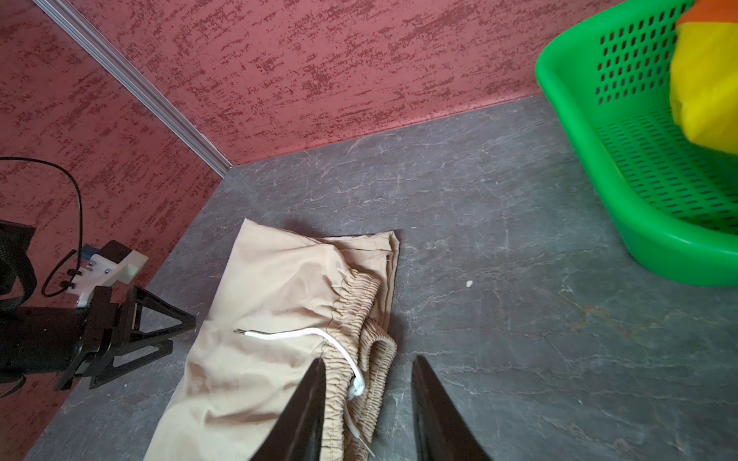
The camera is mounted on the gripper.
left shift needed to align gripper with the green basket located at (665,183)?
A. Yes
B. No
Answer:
B
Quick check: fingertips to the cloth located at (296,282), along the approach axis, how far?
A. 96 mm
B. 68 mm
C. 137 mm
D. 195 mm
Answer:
D
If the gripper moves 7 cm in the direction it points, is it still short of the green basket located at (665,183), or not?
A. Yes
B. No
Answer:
A
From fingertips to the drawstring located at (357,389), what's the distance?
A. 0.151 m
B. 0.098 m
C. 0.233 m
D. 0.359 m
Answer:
A
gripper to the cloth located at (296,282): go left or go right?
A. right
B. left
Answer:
B
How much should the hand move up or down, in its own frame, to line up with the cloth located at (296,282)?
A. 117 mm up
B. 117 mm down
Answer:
B
